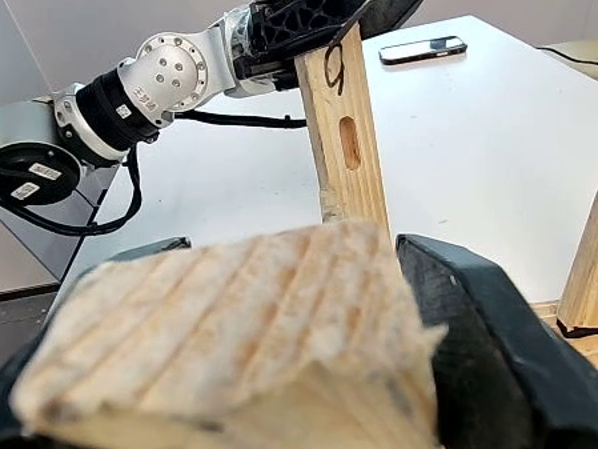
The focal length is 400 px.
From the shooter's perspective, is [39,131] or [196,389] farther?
[39,131]

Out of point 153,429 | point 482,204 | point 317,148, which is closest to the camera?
point 153,429

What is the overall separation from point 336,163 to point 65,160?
23.2 centimetres

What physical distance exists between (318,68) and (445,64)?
0.63 metres

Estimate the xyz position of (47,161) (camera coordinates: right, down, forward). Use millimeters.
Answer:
(-204, -51, 323)

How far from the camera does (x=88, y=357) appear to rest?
6.0 cm

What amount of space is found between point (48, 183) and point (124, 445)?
33.9 centimetres

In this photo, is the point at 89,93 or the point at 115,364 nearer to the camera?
the point at 115,364

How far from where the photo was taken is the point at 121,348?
0.06 metres

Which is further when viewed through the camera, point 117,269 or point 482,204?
point 482,204

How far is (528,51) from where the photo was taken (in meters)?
0.75

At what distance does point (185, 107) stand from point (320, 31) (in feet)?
0.55

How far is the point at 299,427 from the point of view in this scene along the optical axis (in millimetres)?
62

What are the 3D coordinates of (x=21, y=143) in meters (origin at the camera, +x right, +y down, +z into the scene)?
(-0.216, -0.063, 0.310)

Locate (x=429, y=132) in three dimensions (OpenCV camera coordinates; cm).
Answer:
(17.9, -12.6, 56.8)

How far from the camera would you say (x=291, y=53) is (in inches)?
9.02

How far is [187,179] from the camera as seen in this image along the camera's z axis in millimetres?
567

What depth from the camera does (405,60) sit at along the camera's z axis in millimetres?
801

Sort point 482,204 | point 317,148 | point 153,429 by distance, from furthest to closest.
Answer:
1. point 482,204
2. point 317,148
3. point 153,429

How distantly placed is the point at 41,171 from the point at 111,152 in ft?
0.18

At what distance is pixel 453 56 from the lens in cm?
78.3

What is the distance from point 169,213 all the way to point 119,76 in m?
0.20

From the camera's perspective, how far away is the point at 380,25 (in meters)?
0.23
